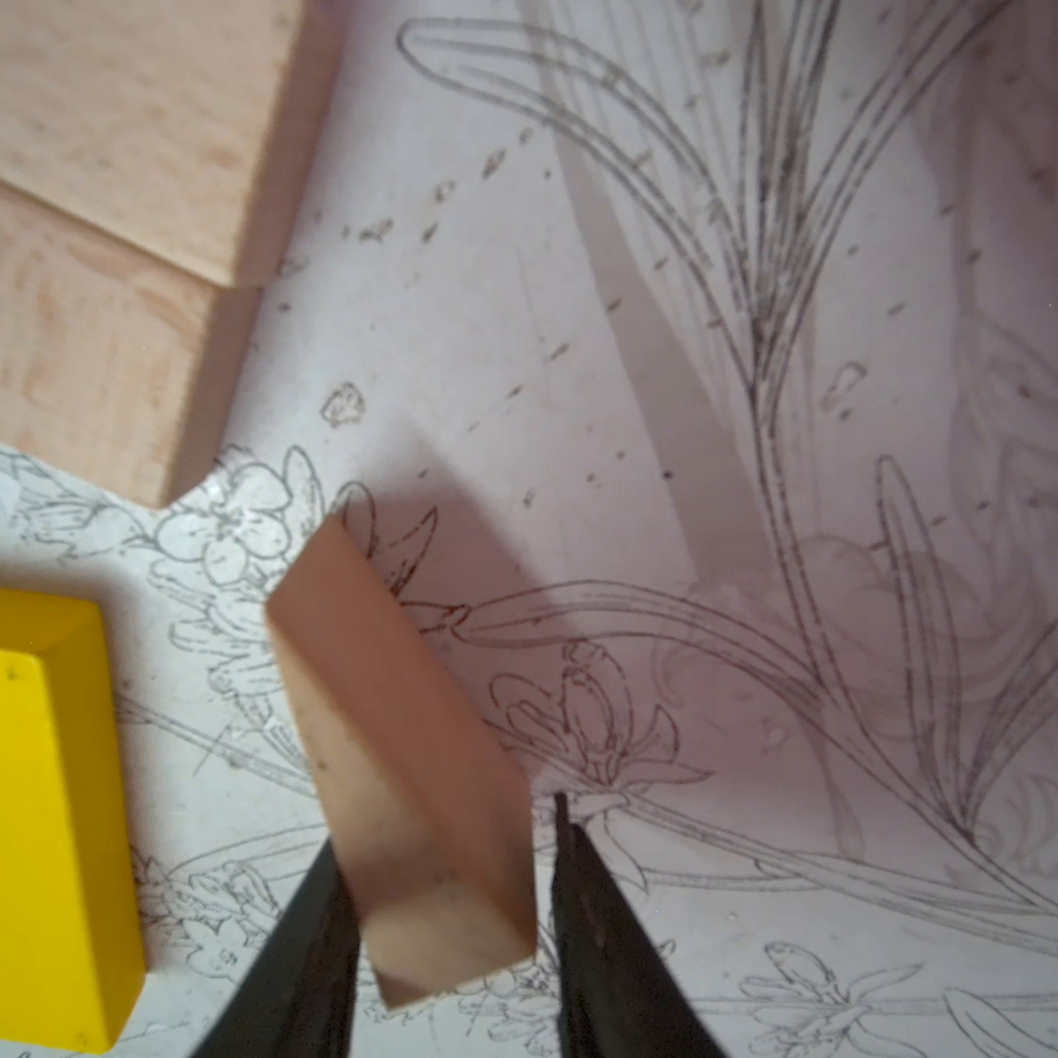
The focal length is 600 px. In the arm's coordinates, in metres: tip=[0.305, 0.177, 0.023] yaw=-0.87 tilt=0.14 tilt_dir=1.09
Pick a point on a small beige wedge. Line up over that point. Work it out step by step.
Small beige wedge: pixel (410, 784)
Spot straight below the gripper: (458, 863)
Offset right in the image: about -0.006 m
Offset up in the image: about 0.026 m
Image right, in the arm's axes = (cos(yaw), sin(yaw)) = (cos(-0.87), sin(-0.87)) = (0.645, -0.764)
Image up, in the arm's axes = (-sin(yaw), cos(yaw)) = (0.764, 0.645)
Move = offset right * image right + offset up * image up = -0.006 * (0.645, -0.764) + 0.026 * (0.764, 0.645) = (0.016, 0.021) m
Goal = tip + move = (0.305, 0.177) + (0.016, 0.021) = (0.321, 0.198) m
Length of the move = sqrt(0.016^2 + 0.021^2) = 0.026 m
Lined up before moving (within 0.02 m)? 0.026 >= 0.02, so no
